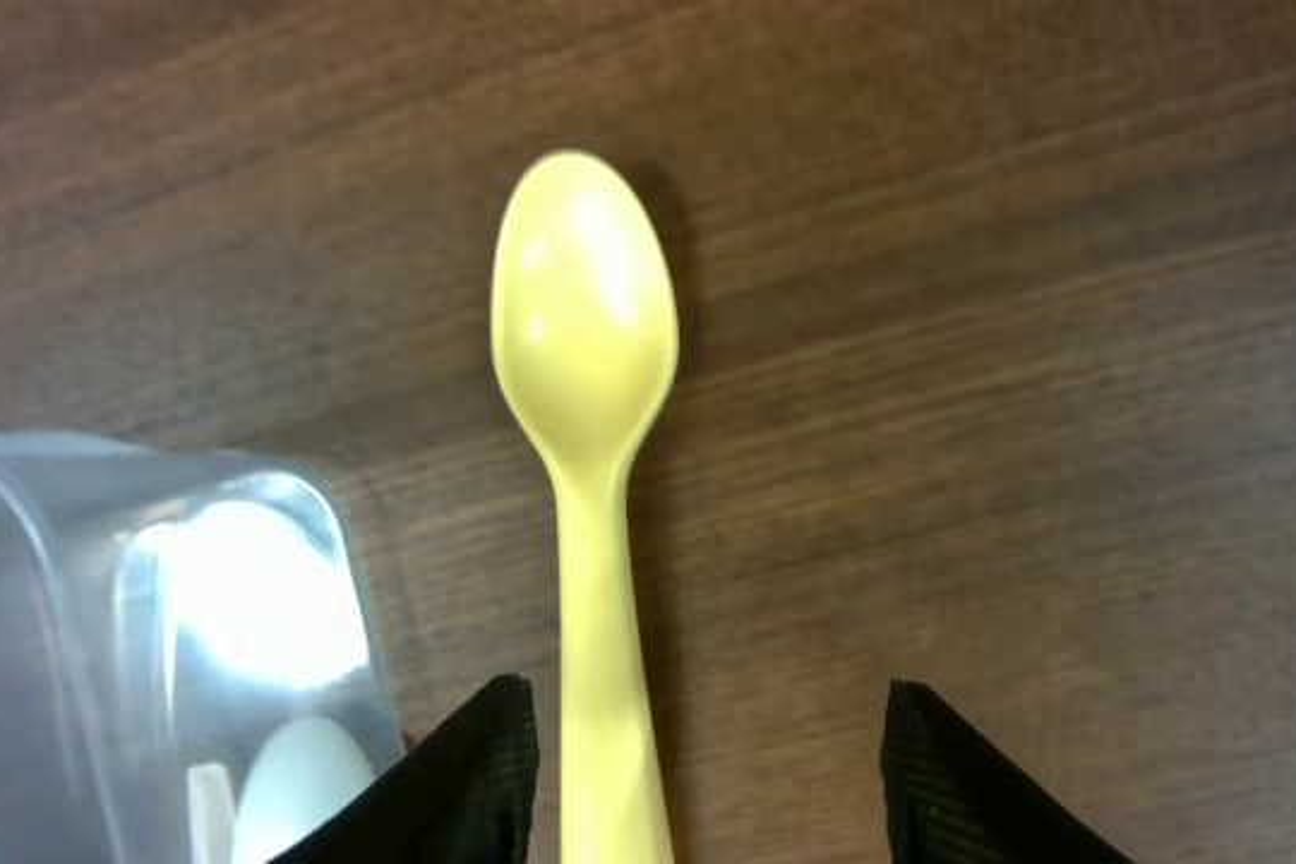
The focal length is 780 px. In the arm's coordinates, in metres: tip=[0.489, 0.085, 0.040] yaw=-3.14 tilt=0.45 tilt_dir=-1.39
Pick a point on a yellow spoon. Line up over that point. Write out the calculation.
Yellow spoon: pixel (584, 315)
Going straight down, the gripper lands at: (731, 622)
Gap right in the picture ~ -0.025 m
Gap up in the picture ~ 0.055 m
Picture right, in the arm's axes = (cos(yaw), sin(yaw)) = (cos(-3.14), sin(-3.14)) = (-1.000, -0.002)
Picture up, in the arm's axes = (-sin(yaw), cos(yaw)) = (0.002, -1.000)
Move = gap right * picture right + gap up * picture up = -0.025 * (-1.000, -0.002) + 0.055 * (0.002, -1.000) = (0.025, -0.055) m
Goal = tip + move = (0.489, 0.085) + (0.025, -0.055) = (0.514, 0.030) m
Length of the move = sqrt(0.025**2 + (-0.055)**2) = 0.060 m
Lined up to begin with (within 0.02 m)? 0.060 >= 0.02, so no
